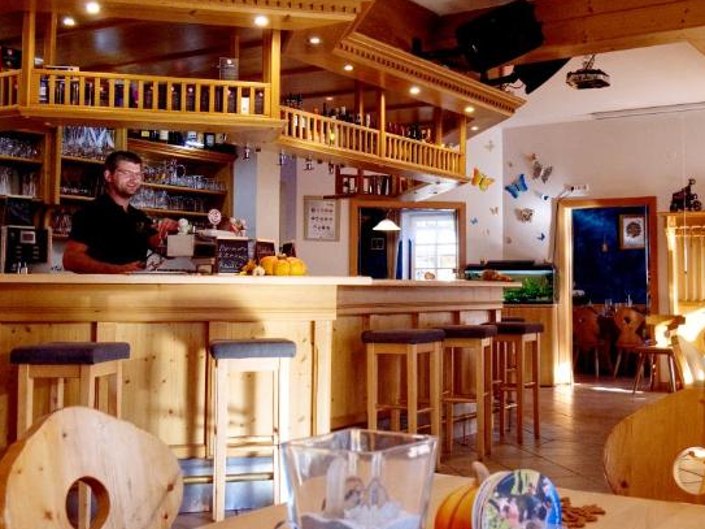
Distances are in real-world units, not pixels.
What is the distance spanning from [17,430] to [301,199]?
25.8 feet

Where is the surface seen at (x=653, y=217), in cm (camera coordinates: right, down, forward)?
(384, -59, 1162)

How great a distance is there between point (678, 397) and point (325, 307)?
3464mm

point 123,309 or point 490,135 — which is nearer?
point 123,309

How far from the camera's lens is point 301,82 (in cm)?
794

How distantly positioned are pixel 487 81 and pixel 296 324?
3.56m

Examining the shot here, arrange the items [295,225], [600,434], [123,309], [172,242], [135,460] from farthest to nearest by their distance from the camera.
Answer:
1. [295,225]
2. [600,434]
3. [172,242]
4. [123,309]
5. [135,460]

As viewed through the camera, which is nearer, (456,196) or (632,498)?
(632,498)

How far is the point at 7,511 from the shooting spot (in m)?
1.29

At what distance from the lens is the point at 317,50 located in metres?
6.18

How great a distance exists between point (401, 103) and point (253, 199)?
1.94m

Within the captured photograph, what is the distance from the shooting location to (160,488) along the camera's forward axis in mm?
1585

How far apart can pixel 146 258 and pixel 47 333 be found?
3.44ft

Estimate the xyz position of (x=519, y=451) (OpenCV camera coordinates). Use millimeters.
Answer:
(1130, 1255, 6280)

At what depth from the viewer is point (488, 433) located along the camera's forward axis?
6355 millimetres

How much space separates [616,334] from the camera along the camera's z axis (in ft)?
39.2

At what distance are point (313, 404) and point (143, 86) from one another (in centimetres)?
209

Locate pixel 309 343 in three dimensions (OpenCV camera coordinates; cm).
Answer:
(-23, 43, 514)

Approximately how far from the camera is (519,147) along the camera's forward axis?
12796 millimetres

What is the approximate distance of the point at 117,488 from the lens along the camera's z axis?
59.3 inches

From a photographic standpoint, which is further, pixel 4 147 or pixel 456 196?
pixel 456 196

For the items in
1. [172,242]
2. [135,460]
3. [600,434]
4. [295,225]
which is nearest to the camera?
[135,460]

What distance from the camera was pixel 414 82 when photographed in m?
6.94
